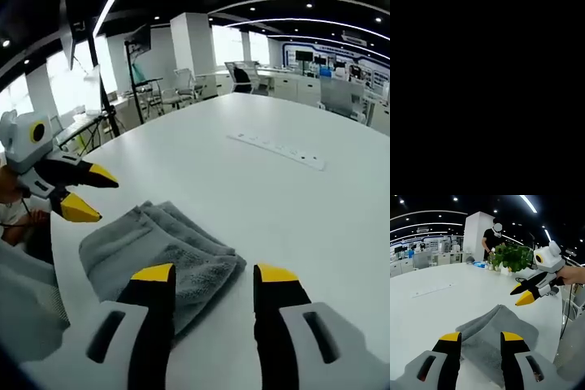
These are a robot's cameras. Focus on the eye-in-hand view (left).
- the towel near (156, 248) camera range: 21.0 cm.
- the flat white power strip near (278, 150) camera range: 39.3 cm.
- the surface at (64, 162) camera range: 19.2 cm.
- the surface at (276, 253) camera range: 21.1 cm.
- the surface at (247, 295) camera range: 18.0 cm.
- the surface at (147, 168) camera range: 43.5 cm.
